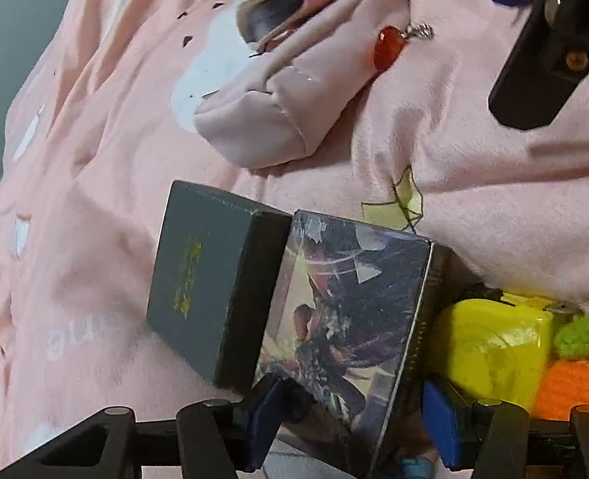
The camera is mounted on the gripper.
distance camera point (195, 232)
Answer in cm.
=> about 19.3 cm
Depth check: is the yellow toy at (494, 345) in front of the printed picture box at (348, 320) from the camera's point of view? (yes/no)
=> yes
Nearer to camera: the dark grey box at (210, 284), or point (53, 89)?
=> the dark grey box at (210, 284)
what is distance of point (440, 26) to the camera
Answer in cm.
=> about 18.0 cm
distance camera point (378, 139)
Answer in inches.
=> about 6.4 in
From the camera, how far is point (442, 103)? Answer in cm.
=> about 15.1 cm
